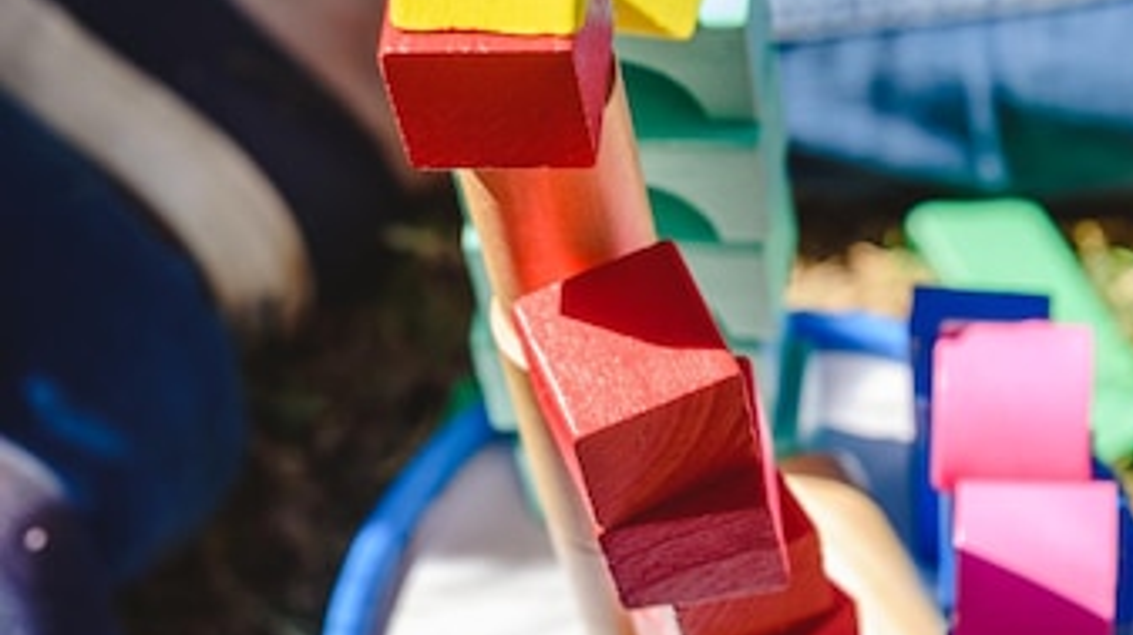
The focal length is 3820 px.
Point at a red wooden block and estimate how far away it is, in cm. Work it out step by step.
Pixel: (637, 384)
Endpoints: (590, 270), (670, 599)
Size in pixels = √((670 - 590)² + (599 - 270)²) = 339 px
Physical size ≈ 5.3 cm
Distance = focal length × physical size / size in pixels = 3820 × 5.3 / 339 = 59.7 cm
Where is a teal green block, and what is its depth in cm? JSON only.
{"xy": [1070, 300], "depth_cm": 92.2}
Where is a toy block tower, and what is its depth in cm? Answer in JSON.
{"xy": [613, 277], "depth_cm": 60.7}
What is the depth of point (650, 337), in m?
0.600
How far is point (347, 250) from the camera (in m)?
0.959
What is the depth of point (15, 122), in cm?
89.7
